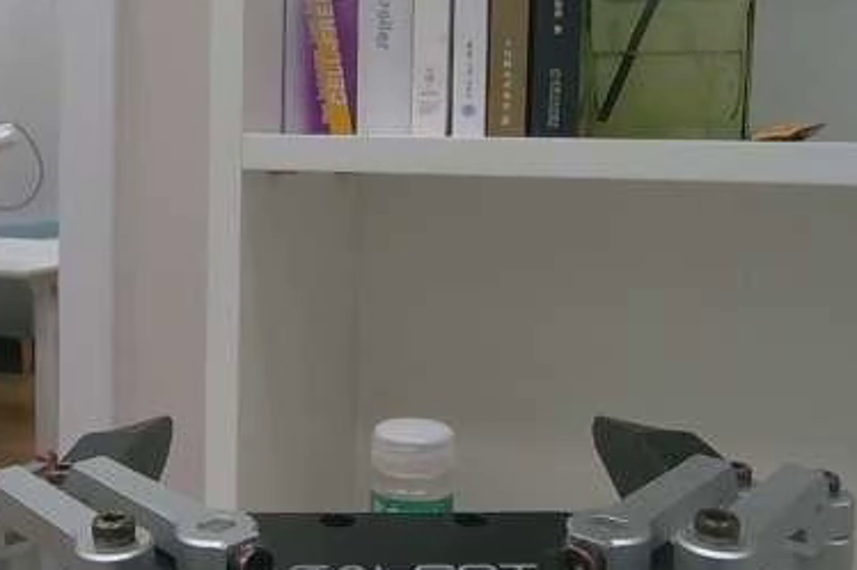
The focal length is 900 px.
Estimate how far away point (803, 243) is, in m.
0.60
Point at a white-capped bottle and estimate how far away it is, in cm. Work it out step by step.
Pixel: (413, 468)
Opposite edges: (370, 465), (454, 465)
Apparent size = 454 - 370 = 84 px
True size ≈ 4.0 cm
Distance = focal length · true size / apparent size = 900 · 4.0 / 84 = 42.9 cm
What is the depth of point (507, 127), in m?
0.47
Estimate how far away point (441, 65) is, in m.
0.47
